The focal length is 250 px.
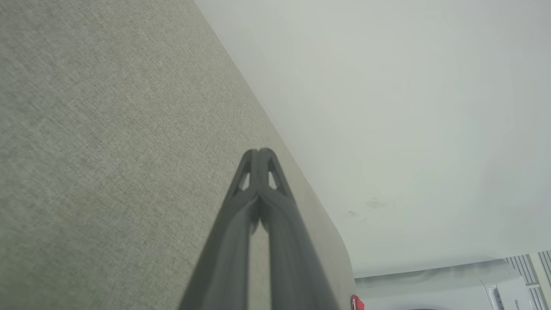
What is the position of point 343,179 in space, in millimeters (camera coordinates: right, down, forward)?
(222, 77, 830)

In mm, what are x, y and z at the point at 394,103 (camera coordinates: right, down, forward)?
(305, -134, 641)

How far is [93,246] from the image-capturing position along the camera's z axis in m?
0.143

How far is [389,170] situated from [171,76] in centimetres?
73.1

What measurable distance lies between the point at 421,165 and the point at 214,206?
727 mm

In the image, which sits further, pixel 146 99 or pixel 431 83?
pixel 431 83

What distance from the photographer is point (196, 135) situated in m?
0.241

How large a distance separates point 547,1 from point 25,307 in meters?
0.845

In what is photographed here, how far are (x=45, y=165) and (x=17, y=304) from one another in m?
0.066

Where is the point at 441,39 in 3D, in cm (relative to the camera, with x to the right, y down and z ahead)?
(36.5, -25.3, 53.3)

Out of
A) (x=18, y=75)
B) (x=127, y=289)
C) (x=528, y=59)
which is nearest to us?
(x=18, y=75)

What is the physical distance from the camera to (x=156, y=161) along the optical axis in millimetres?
192

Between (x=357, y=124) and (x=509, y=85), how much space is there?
14.31 inches

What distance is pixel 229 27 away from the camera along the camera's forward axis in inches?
21.79

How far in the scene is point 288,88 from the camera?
2.098 feet

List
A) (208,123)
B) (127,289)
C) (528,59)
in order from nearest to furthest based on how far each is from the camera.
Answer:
(127,289) → (208,123) → (528,59)

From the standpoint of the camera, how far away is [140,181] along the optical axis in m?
0.177

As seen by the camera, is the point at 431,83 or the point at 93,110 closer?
the point at 93,110

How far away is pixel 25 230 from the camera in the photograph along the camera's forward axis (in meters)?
0.118

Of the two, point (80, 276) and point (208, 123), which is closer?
point (80, 276)

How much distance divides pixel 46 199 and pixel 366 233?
3.438 feet

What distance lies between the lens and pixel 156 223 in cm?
18.1

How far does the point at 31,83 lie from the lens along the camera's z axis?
131 millimetres
